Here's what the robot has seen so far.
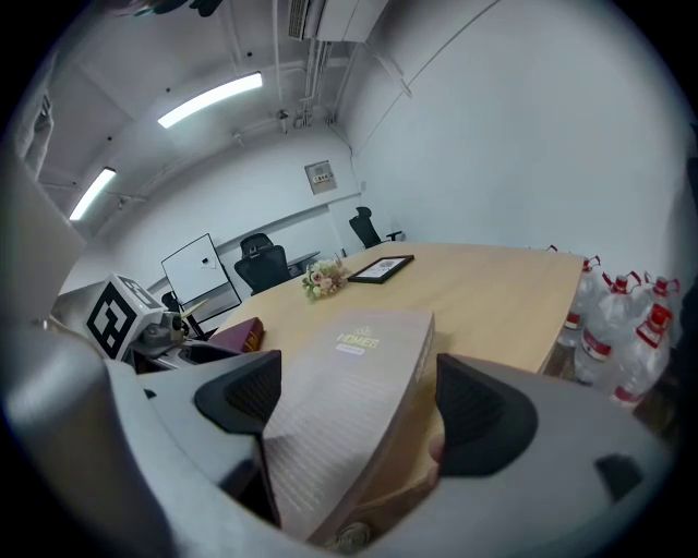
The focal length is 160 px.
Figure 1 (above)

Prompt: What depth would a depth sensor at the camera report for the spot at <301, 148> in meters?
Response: Estimated at 2.41 metres.

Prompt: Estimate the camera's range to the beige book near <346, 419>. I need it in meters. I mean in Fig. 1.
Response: That's 0.11 metres.

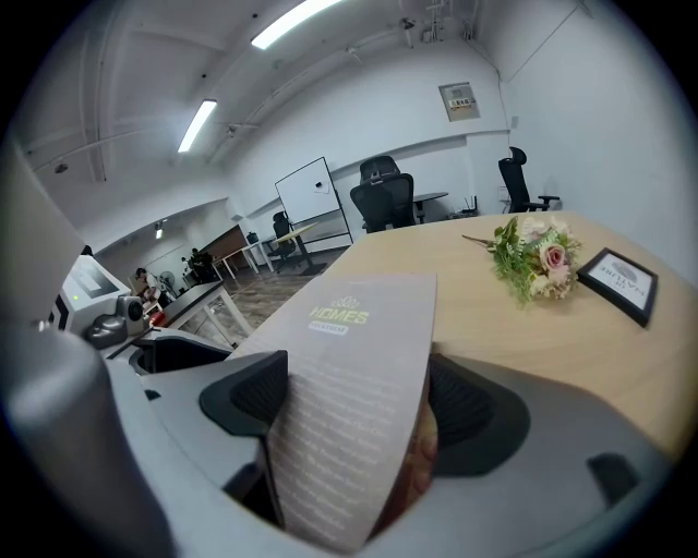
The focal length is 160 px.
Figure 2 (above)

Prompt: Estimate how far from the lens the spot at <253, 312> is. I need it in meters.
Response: Roughly 2.08 metres.

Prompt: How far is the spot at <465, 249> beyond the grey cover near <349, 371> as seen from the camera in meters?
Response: 0.26 metres more distance.

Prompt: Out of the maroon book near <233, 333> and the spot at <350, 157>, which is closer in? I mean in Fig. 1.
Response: The closer one is the maroon book near <233, 333>.

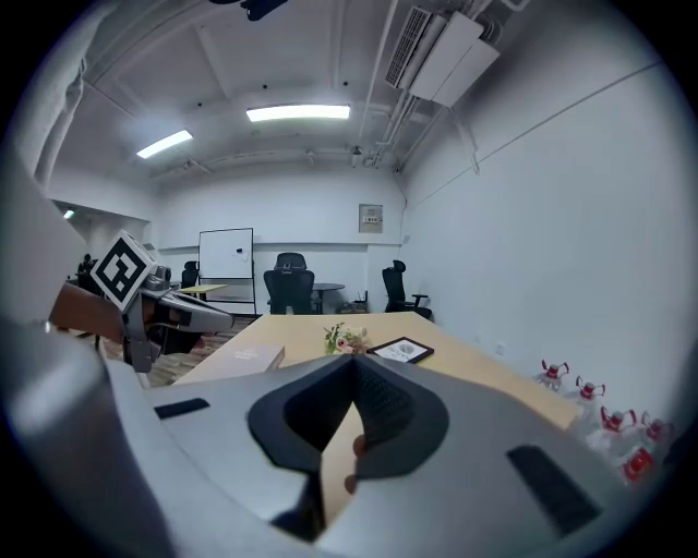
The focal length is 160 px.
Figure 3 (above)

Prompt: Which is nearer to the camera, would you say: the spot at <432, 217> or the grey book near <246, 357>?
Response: It's the grey book near <246, 357>.

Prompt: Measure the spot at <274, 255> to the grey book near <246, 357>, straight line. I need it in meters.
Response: It's about 2.84 metres.

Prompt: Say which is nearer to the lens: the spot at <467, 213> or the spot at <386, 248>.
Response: I'd say the spot at <467, 213>.

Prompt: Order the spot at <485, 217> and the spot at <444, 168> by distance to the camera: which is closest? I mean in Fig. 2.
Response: The spot at <485, 217> sits closer.

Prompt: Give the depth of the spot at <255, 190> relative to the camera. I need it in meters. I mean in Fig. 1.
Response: Roughly 2.35 metres.

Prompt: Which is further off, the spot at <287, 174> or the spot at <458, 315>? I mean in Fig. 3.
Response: Looks like the spot at <287, 174>.

